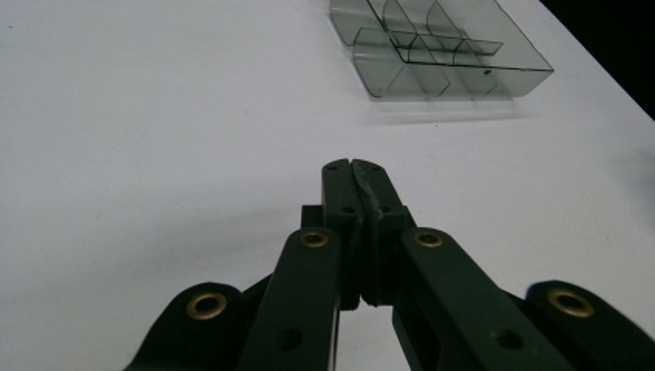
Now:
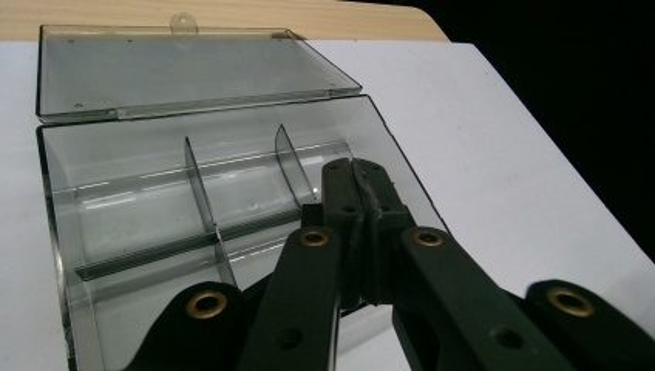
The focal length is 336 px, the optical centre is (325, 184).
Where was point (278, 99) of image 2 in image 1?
out of view
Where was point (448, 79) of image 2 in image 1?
[523, 15]
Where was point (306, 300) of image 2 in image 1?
on the gripper
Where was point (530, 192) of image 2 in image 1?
[585, 88]
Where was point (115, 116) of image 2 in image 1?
out of view
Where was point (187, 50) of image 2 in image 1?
out of view
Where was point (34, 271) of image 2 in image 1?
[324, 41]
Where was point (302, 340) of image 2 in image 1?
on the gripper
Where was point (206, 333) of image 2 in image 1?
on the gripper
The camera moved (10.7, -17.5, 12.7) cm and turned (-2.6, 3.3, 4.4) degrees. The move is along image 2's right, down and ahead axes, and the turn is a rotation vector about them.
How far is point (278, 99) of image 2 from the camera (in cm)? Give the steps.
In image 1: out of view, so can't triangulate
Depth by eye ≈ 19.7 cm
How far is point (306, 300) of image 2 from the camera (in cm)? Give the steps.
In image 1: it moves with the camera, so can't triangulate
Depth by eye ≈ 5.8 cm
